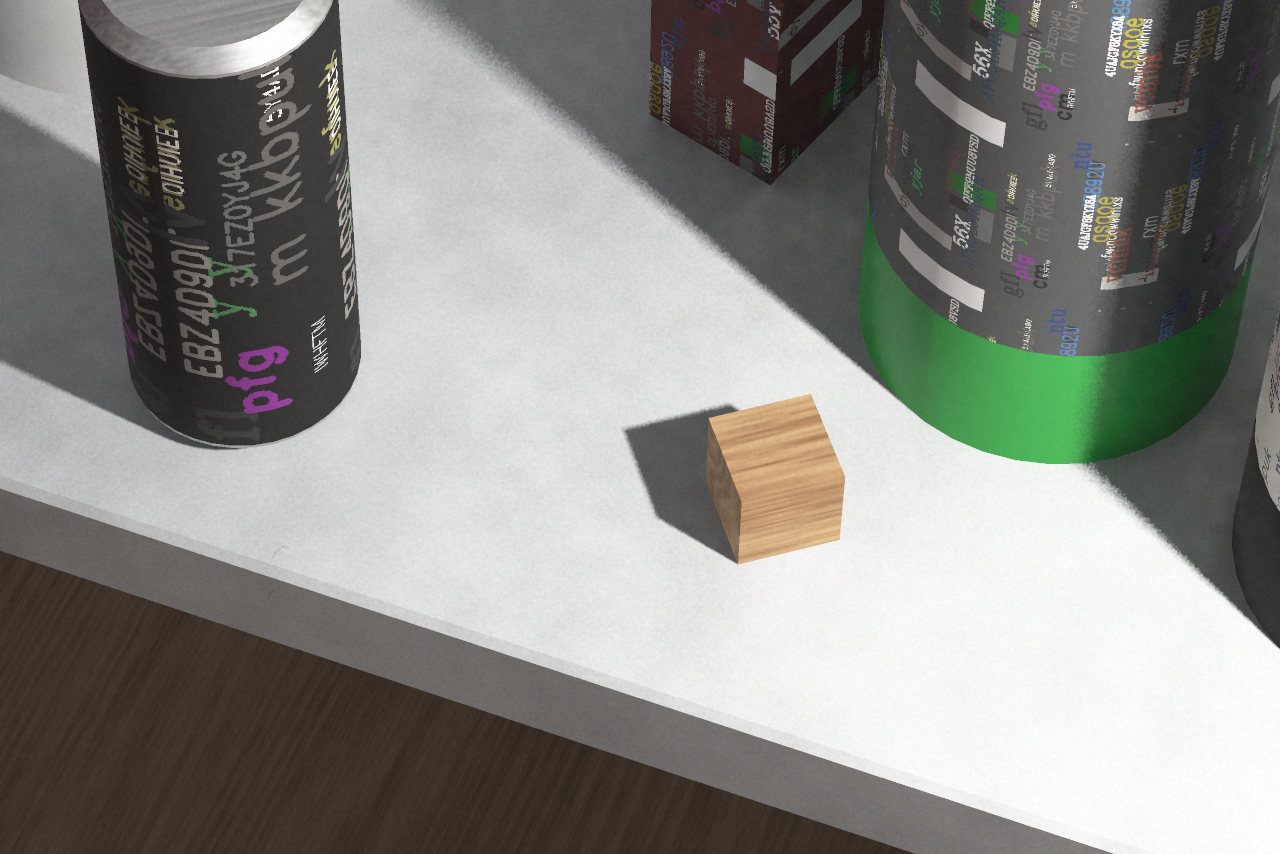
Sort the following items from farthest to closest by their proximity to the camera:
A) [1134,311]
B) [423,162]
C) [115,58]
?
[423,162] → [1134,311] → [115,58]

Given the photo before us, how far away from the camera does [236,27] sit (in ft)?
2.76

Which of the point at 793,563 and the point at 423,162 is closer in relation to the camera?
the point at 793,563

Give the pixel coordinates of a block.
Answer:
[774,478]

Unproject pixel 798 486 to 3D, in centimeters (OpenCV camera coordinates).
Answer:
(3.5, 1.3, 91.1)

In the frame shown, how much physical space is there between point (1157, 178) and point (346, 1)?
24.6 centimetres

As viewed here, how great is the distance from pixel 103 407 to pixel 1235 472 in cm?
25.8

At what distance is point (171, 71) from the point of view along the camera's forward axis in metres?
0.84

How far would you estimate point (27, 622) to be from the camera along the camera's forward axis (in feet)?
5.53

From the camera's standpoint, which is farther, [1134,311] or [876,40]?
[876,40]

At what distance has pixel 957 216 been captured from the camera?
890mm

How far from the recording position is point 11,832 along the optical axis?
1.63 metres

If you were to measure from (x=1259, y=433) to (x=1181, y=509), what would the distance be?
0.05m

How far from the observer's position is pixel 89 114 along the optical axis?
3.292 ft

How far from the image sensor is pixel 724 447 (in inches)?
36.09

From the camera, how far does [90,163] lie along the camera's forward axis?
39.15 inches

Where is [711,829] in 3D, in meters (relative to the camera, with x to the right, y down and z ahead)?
(0.028, 0.157, 1.632)

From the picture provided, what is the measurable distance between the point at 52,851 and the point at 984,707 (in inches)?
30.90
